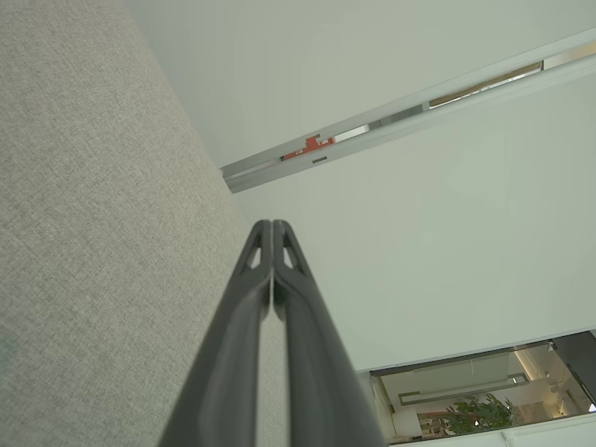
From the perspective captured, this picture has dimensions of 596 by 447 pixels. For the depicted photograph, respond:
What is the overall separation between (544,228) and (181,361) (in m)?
0.999

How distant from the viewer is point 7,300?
12.5 centimetres

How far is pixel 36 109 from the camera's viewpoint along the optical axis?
16.2 cm

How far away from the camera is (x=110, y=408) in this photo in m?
0.162

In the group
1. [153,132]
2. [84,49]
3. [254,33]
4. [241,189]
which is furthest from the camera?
[241,189]

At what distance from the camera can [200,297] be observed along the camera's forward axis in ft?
0.888

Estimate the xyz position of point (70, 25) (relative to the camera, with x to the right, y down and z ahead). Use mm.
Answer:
(-178, -156, 208)

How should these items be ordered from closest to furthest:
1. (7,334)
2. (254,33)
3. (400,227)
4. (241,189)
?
(7,334)
(254,33)
(241,189)
(400,227)

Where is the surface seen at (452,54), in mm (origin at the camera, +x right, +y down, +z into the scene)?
(314, -346, 636)

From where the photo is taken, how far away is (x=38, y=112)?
0.162 meters

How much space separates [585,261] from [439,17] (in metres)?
0.804

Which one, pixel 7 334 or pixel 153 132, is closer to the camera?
pixel 7 334

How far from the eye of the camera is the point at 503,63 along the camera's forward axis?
2.137 feet

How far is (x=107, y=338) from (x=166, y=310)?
2.20 inches

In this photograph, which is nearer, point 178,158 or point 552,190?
point 178,158

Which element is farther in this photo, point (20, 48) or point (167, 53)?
point (167, 53)

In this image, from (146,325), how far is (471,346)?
124.3 cm

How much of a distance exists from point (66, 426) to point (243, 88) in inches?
25.73

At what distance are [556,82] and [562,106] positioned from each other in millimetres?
62

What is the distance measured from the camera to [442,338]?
1.132m

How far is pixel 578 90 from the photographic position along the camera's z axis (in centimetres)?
68.3

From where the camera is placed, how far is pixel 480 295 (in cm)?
101.4

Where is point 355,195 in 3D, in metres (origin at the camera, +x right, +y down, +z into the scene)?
(0.146, -0.072, 0.801)
